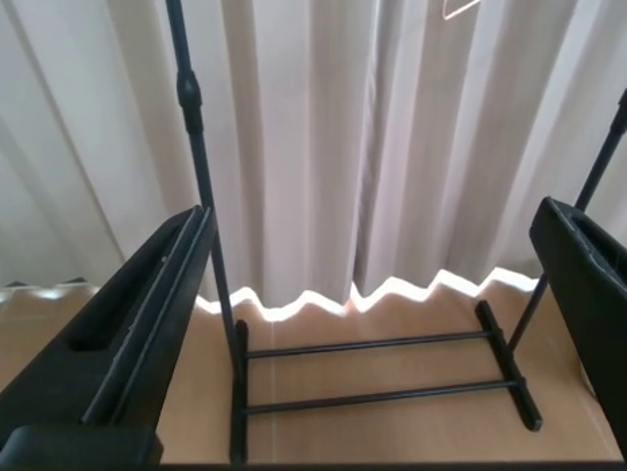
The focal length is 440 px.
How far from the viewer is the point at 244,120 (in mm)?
963

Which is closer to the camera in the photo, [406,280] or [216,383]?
[216,383]

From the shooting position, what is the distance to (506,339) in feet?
4.221

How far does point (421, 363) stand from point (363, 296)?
10.40 inches

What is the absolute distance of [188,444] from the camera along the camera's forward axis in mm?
1067

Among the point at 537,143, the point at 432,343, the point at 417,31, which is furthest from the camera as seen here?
the point at 432,343

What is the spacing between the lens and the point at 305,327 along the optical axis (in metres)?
1.326

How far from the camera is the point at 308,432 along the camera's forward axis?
1.089 meters

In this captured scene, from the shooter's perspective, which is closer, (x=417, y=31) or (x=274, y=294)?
(x=417, y=31)

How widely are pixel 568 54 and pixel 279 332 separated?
1.016 m

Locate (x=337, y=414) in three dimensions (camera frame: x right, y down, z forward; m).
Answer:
(0.063, 0.458, 1.124)

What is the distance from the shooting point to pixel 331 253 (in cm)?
123.7

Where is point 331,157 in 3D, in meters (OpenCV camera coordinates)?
(0.043, -0.185, 1.040)

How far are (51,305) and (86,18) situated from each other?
92.8cm

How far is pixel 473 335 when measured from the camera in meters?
1.284

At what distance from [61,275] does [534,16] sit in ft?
4.700

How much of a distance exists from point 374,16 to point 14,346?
1289 millimetres

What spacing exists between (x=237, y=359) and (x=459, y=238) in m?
0.731

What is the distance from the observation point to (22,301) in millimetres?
1415

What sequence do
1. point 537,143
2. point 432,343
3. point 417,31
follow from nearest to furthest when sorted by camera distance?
1. point 417,31
2. point 537,143
3. point 432,343

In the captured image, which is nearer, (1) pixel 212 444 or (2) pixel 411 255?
(1) pixel 212 444

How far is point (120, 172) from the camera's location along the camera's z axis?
104.8 cm

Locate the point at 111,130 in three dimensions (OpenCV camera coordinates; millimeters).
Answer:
(-435, -228, 977)
